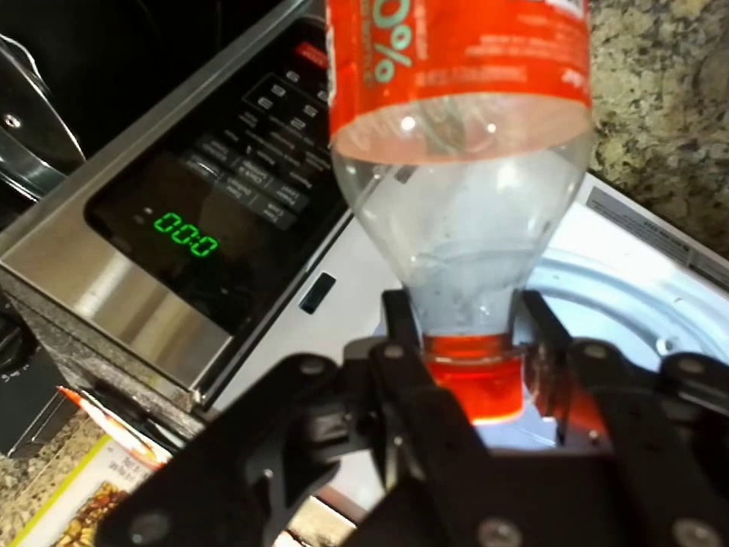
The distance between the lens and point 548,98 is 13.8 centimetres.
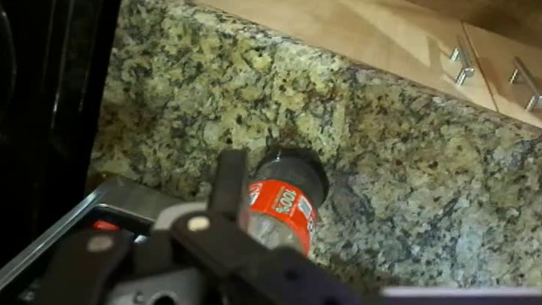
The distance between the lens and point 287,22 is 69.7 centimetres.
